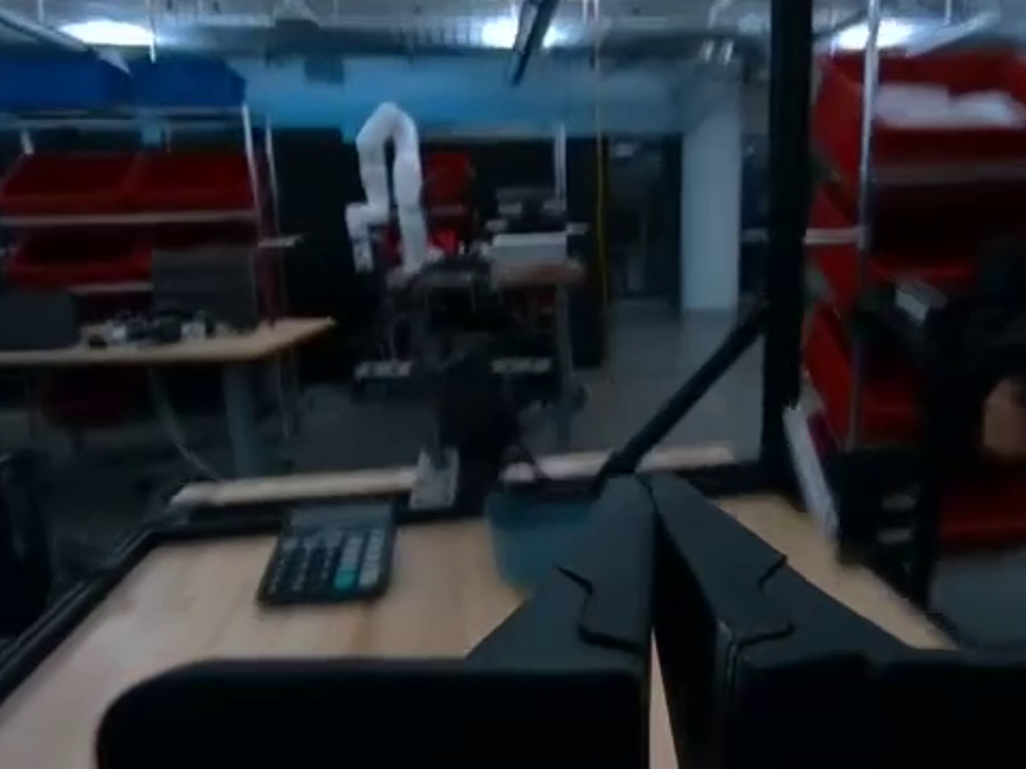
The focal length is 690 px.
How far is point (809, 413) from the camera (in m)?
0.815
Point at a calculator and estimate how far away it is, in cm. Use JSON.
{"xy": [334, 556], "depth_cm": 66.9}
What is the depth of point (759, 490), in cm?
84.3
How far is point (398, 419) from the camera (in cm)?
376.4
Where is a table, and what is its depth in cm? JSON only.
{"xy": [434, 607], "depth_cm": 61.7}
